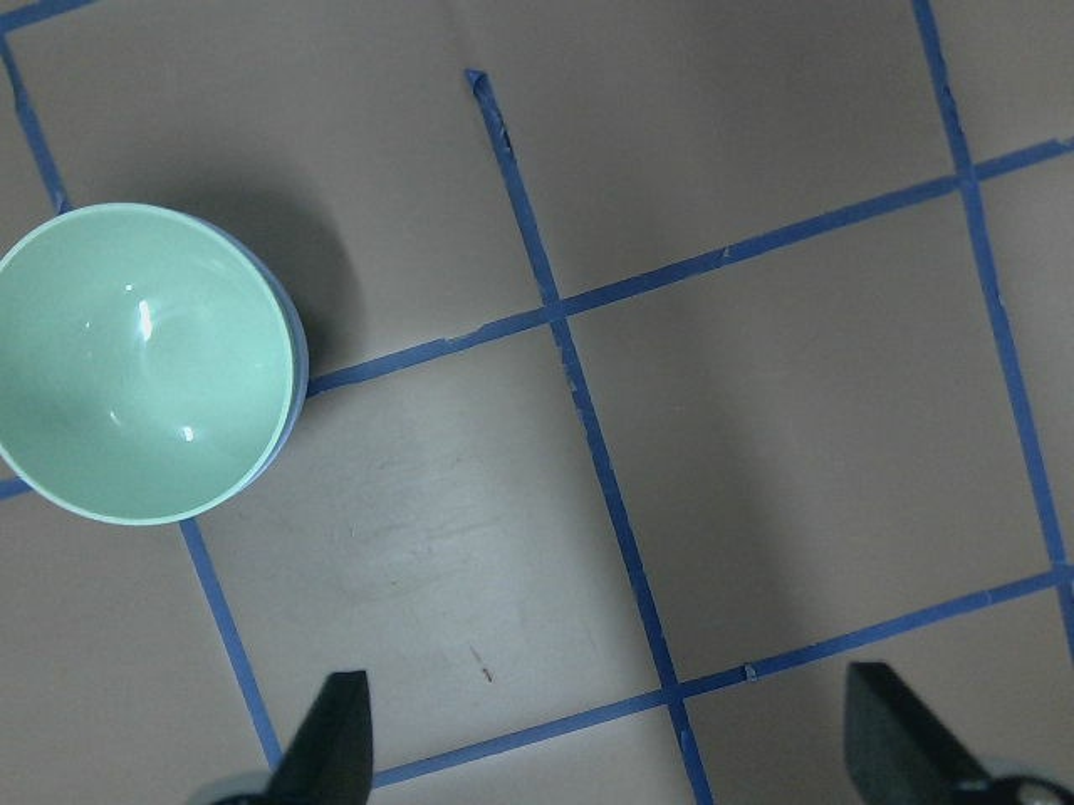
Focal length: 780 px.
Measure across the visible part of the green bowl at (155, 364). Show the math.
Physical size ≈ 14.8 cm
Edges: (154, 207), (154, 522)
Size in the image = 522 - 207 = 315 px
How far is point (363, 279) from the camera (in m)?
0.436
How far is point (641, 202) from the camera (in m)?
0.432
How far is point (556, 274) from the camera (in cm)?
43.7
